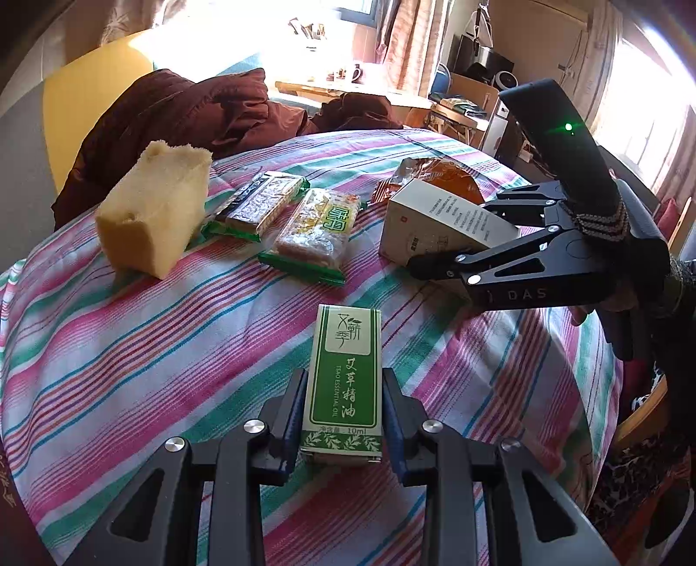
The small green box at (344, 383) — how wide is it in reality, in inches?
1.2 inches

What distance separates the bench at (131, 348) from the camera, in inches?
5.0 inches

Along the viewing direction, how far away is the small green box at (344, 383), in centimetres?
10.4 centimetres

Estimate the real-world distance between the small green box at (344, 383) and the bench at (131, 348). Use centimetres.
13.3 centimetres

